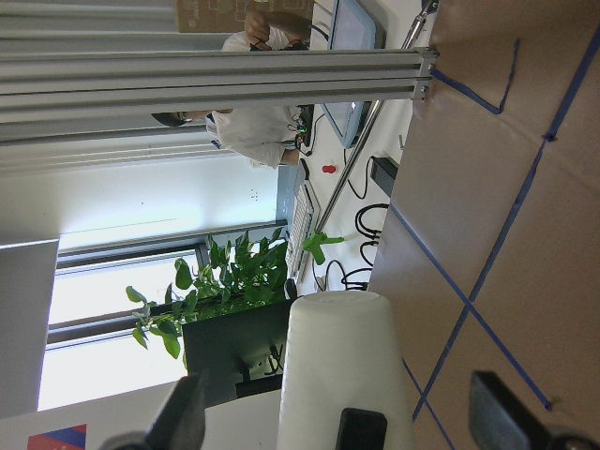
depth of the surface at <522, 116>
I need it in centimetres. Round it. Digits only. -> 47
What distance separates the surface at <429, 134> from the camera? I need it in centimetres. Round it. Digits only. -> 63
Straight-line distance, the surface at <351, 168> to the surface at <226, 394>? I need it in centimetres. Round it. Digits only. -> 80
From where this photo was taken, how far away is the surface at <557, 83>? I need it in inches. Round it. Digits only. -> 17
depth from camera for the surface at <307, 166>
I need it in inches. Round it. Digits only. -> 55
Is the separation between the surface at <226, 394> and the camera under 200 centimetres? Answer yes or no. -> yes
